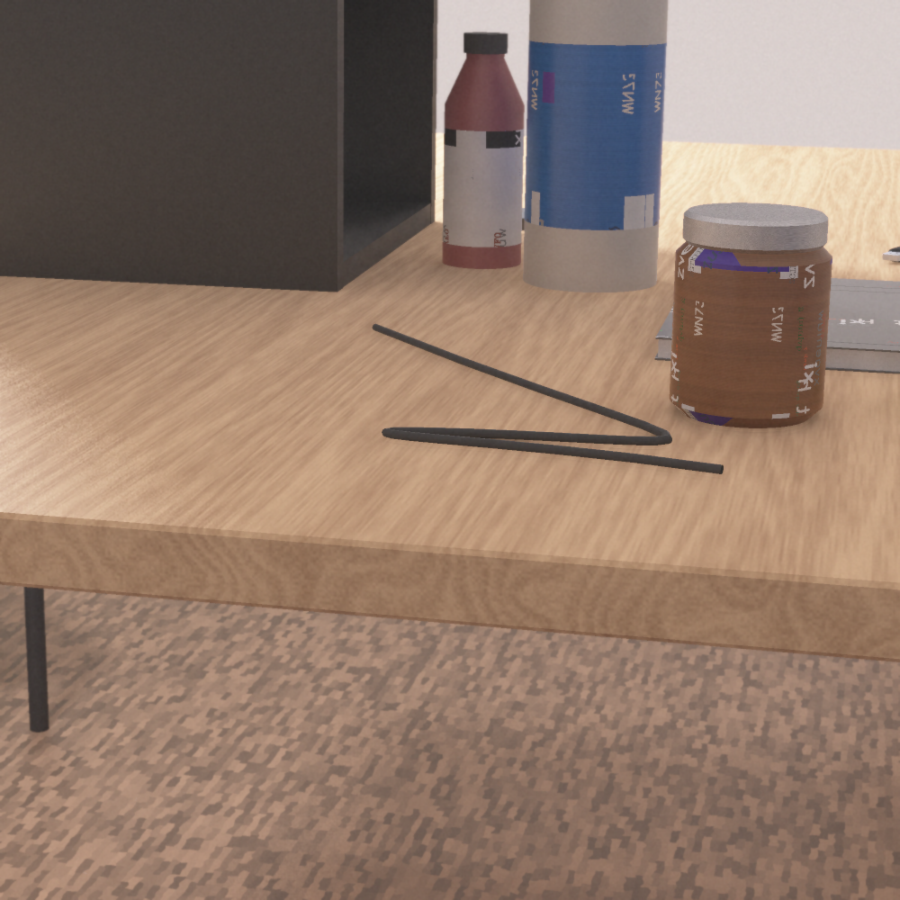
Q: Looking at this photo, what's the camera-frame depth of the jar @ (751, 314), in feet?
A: 3ft.
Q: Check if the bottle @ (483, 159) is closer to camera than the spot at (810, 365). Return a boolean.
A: False
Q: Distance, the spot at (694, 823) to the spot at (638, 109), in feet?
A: 5ft.
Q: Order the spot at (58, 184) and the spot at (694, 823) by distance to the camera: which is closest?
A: The spot at (58, 184).
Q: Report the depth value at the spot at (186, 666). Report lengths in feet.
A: 10ft.
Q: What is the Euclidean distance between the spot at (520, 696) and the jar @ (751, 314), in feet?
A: 7ft.
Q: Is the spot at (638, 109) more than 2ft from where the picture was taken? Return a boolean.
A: True
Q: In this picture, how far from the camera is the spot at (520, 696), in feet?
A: 10ft.
